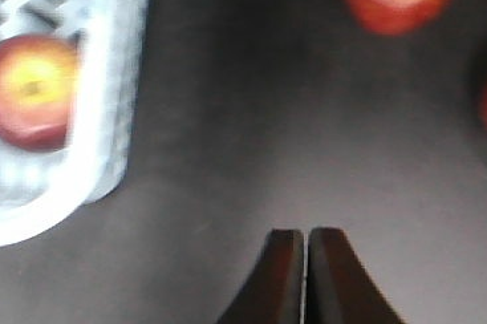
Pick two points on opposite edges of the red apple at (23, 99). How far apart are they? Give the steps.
Real span ≈ 7.1 cm
Edge pixels: (16, 145), (34, 35)
Apparent span = √((34 - 16)² + (145 - 35)²) = 111 px
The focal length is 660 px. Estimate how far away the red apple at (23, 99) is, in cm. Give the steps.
Depth = focal length · real span / apparent span = 660 · 7.1 / 111 = 42.2 cm
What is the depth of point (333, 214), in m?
0.48
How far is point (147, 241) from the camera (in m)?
0.47
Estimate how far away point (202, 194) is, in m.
0.48
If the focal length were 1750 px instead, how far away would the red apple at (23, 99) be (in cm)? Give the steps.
Depth = focal length · real span / apparent span = 1750 · 7.1 / 111 = 111.9 cm
